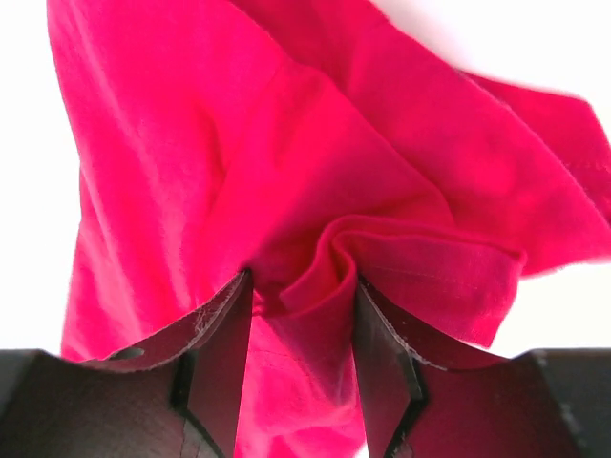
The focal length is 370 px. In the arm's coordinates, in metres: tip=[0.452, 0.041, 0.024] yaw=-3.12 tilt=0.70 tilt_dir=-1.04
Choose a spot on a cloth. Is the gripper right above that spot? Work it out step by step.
Cloth: at (287, 140)
Going straight down, the gripper lands at: (298, 281)
Error right in the image ≈ -0.002 m
Error up in the image ≈ 0.055 m
Image right, in the arm's axes = (cos(yaw), sin(yaw)) = (cos(-3.12), sin(-3.12)) = (-1.000, -0.022)
Image up, in the arm's axes = (-sin(yaw), cos(yaw)) = (0.022, -1.000)
Move = error right × image right + error up × image up = -0.002 × (-1.000, -0.022) + 0.055 × (0.022, -1.000) = (0.003, -0.055) m
Target = tip + move = (0.452, 0.041) + (0.003, -0.055) = (0.455, -0.014) m
Distance to move = √(0.003² + (-0.055)²) = 0.055 m
Lined up (within 0.02 m)? 0.055 ≥ 0.02, so no
